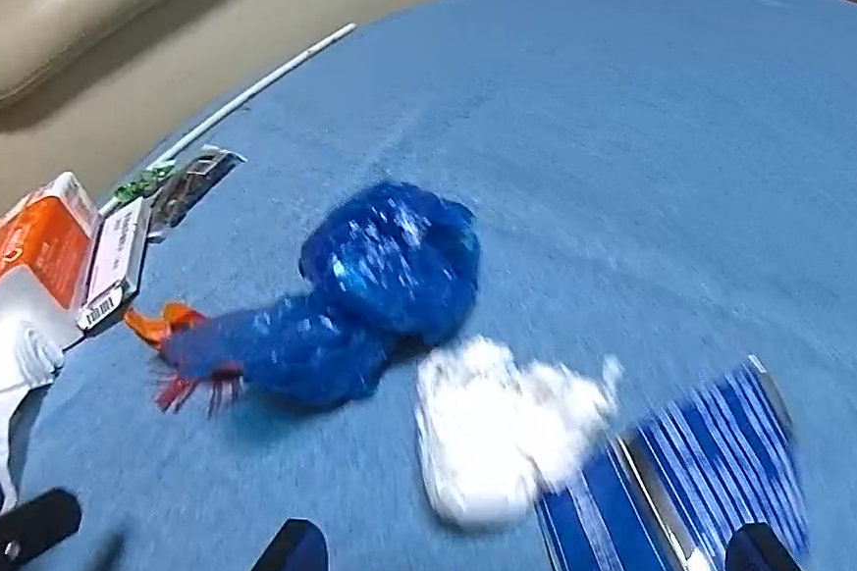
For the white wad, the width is 2 inches.
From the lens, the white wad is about 7 inches away.
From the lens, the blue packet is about 6 inches away.
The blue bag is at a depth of 8 inches.
